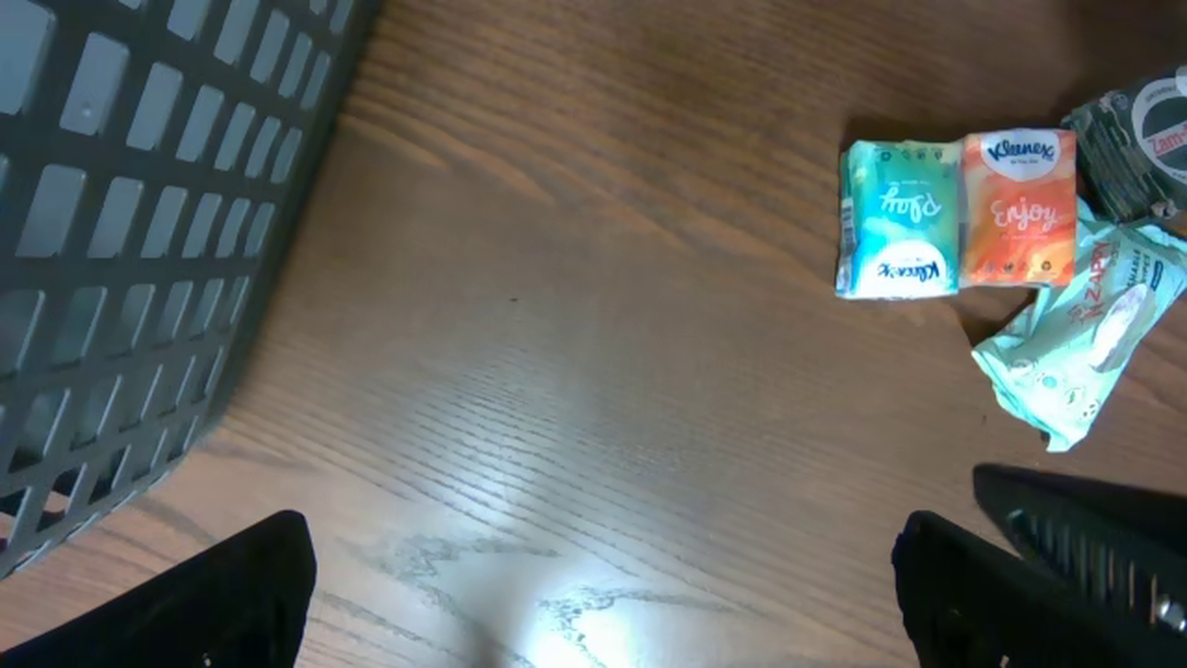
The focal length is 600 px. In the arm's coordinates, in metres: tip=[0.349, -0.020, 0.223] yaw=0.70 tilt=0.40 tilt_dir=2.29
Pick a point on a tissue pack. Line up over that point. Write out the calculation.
Tissue pack: at (956, 212)
Where the gripper would land: (601, 372)
Offset right in the image: about 0.168 m
Offset up in the image: about 0.082 m
Image right, in the arm's axes = (cos(yaw), sin(yaw)) = (cos(0.70), sin(0.70)) = (0.765, 0.644)
Image up, in the arm's axes = (-sin(yaw), cos(yaw)) = (-0.644, 0.765)
Move = offset right * image right + offset up * image up = 0.168 * (0.765, 0.644) + 0.082 * (-0.644, 0.765) = (0.076, 0.171) m
Target = tip + move = (0.349, -0.020) + (0.076, 0.171) = (0.425, 0.151) m
Length of the move = sqrt(0.076^2 + 0.171^2) = 0.187 m
Lined up before the move (within 0.02 m)? 0.187 >= 0.02, so no
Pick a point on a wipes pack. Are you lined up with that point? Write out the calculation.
Wipes pack: at (1087, 334)
Where the gripper would land: (601, 372)
Offset right in the image: about 0.229 m
Offset up in the image: about 0.025 m
Image right, in the arm's axes = (cos(yaw), sin(yaw)) = (cos(0.70), sin(0.70)) = (0.765, 0.644)
Image up, in the arm's axes = (-sin(yaw), cos(yaw)) = (-0.644, 0.765)
Move = offset right * image right + offset up * image up = 0.229 * (0.765, 0.644) + 0.025 * (-0.644, 0.765) = (0.159, 0.167) m
Target = tip + move = (0.349, -0.020) + (0.159, 0.167) = (0.508, 0.147) m
Length of the move = sqrt(0.159^2 + 0.167^2) = 0.231 m
Lined up (within 0.02 m)? 0.231 >= 0.02, so no
